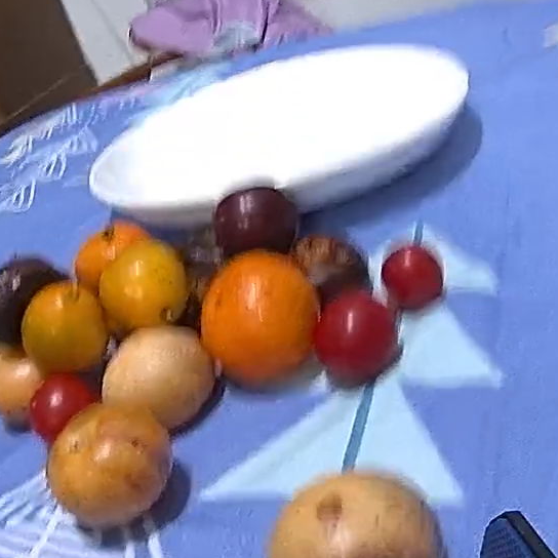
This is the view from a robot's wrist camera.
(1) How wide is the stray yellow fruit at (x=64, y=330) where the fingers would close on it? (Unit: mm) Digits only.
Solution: 36
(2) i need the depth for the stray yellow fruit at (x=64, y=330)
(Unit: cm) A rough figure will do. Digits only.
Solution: 25
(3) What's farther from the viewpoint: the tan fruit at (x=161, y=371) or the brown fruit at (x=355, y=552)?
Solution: tan fruit
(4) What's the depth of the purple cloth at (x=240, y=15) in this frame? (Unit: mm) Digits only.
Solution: 1132
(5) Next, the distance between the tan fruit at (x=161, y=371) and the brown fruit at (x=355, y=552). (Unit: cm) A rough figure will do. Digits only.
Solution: 11
